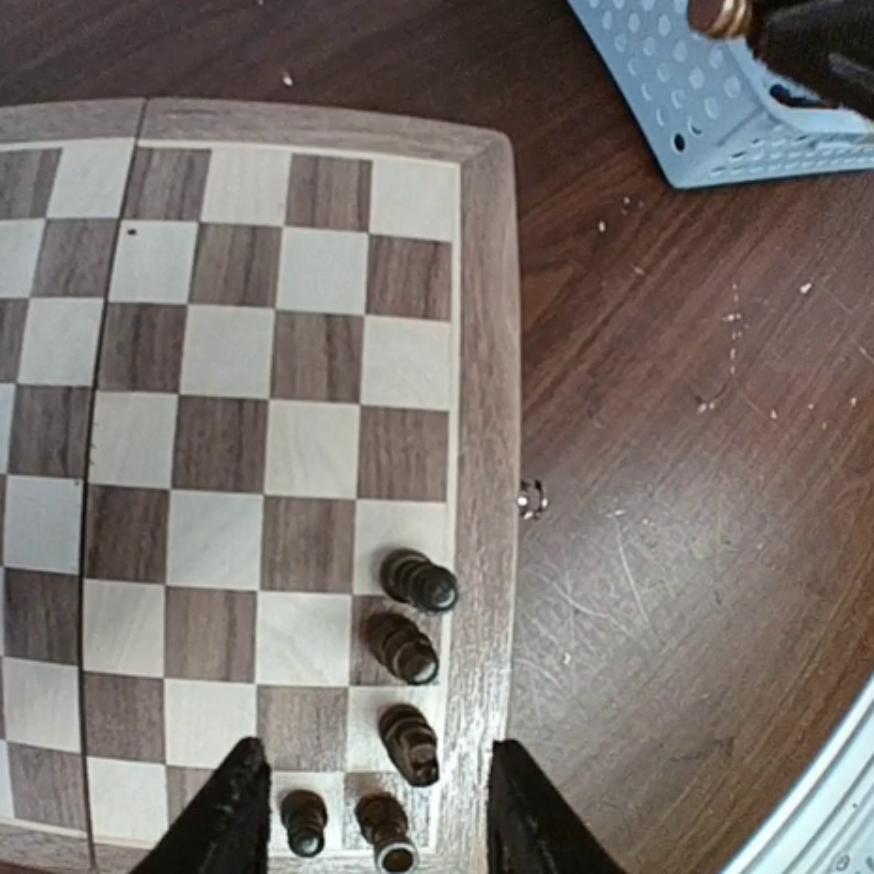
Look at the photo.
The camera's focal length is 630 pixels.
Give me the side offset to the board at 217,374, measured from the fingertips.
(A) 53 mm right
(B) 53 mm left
B
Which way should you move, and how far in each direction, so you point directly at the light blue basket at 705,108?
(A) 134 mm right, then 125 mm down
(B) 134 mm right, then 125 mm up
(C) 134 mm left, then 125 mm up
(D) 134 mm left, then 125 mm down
B
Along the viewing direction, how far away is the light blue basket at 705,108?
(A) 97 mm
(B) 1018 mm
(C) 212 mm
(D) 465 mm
C
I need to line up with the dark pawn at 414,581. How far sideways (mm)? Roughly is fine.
9 mm right
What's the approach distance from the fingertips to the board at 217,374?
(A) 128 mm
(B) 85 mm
A
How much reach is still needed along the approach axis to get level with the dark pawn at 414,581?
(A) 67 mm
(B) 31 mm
A
